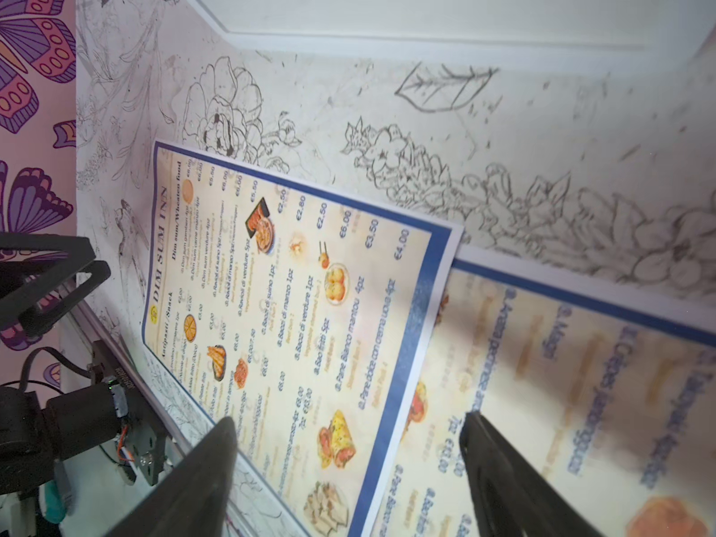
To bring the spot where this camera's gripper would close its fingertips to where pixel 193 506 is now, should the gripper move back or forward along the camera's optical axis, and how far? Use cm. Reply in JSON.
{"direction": "back", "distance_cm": 2.6}

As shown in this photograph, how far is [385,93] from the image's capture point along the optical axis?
5.64 inches

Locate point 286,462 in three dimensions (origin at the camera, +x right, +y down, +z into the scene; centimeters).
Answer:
(-4.9, 12.1, 20.4)

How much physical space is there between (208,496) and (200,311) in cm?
20.3

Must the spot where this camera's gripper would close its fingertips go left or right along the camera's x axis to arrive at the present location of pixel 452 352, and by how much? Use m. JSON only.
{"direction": "right", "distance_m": 0.043}

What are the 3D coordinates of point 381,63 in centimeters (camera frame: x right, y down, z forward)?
(1.1, -9.2, 14.4)

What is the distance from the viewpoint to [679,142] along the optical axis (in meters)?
0.092

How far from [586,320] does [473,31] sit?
110mm

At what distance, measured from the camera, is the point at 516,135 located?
11.5 centimetres

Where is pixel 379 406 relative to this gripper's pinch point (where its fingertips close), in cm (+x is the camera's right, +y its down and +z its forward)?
(1.3, 1.7, 6.2)

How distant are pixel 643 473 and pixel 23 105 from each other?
28.82 inches

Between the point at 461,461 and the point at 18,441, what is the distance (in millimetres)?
393

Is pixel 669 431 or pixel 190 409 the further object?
pixel 190 409

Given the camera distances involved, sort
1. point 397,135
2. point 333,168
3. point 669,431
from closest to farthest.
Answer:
point 669,431
point 397,135
point 333,168

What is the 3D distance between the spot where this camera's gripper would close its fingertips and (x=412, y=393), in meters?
0.058

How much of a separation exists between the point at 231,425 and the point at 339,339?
8.2 centimetres

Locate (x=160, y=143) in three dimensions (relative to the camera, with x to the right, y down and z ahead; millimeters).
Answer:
(-183, -108, 273)

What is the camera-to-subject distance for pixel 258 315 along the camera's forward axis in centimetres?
21.1

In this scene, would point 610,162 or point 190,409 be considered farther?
point 190,409

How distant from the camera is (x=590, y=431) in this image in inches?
4.28

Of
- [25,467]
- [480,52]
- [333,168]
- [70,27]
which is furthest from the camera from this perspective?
[70,27]

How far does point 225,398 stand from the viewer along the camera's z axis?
243mm

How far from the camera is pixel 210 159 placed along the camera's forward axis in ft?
0.755

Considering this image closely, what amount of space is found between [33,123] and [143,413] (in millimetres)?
455

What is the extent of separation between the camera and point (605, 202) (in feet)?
0.335

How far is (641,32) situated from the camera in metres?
0.094

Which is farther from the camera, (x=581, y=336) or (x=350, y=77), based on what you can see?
(x=350, y=77)
